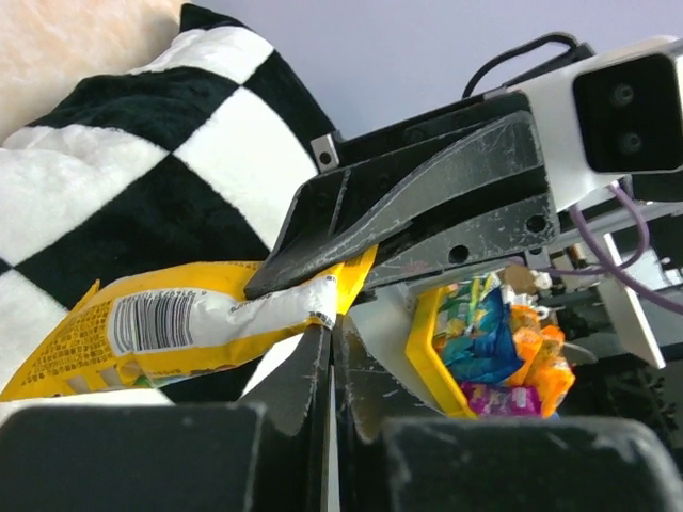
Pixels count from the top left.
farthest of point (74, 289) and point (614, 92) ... point (74, 289)
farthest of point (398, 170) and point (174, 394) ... point (174, 394)
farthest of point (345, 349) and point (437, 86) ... point (437, 86)
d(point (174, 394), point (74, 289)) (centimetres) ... 9
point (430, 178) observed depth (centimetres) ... 17
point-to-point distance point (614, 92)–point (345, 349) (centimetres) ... 15
